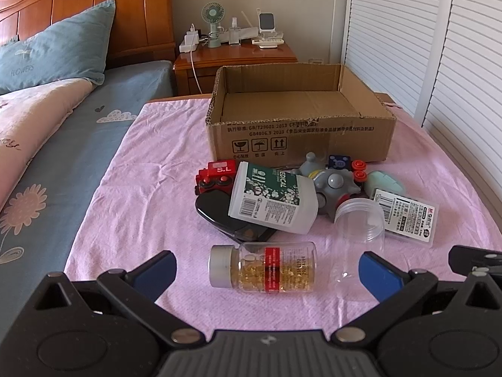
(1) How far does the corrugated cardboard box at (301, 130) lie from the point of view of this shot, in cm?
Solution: It's roughly 33.7 cm from the lens.
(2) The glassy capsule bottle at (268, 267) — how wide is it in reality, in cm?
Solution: I'd put it at 4.3 cm.
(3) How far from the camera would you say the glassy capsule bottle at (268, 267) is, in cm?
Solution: The camera is 22.1 cm from the glassy capsule bottle at (268, 267).
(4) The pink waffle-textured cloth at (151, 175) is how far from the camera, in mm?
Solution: Close to 371 mm.
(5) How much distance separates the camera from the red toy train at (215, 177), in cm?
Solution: Estimated at 32.8 cm.
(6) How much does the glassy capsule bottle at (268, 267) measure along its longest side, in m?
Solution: I'd say 0.089 m.
